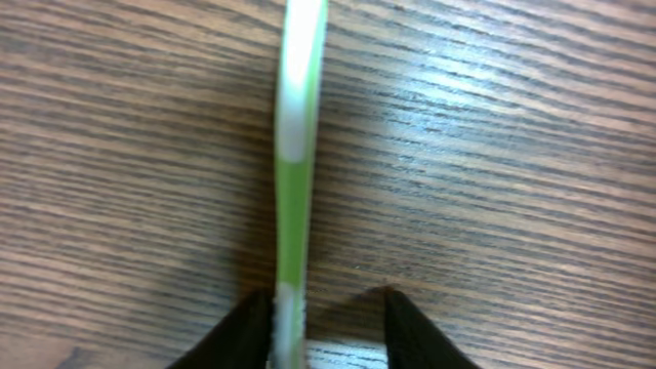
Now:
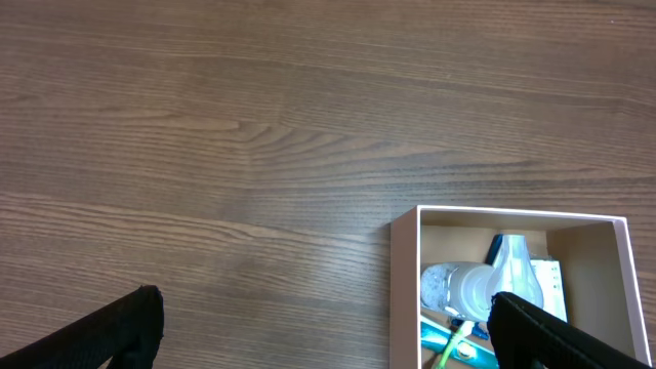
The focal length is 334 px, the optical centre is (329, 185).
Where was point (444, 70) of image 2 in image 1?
out of view
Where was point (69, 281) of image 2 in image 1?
out of view
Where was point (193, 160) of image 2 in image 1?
out of view
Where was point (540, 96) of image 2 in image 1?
out of view
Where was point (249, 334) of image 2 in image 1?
[176, 215]
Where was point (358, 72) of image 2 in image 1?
out of view
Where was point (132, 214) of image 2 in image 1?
out of view
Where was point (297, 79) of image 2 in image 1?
out of view
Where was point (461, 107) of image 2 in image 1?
out of view
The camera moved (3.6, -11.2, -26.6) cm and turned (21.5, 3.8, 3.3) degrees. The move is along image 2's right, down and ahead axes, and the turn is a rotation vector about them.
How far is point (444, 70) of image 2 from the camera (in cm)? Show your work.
In image 1: out of view, so can't triangulate
Depth ≈ 43.6 cm
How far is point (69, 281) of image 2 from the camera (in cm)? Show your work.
In image 1: out of view, so can't triangulate
Depth ≈ 35.2 cm
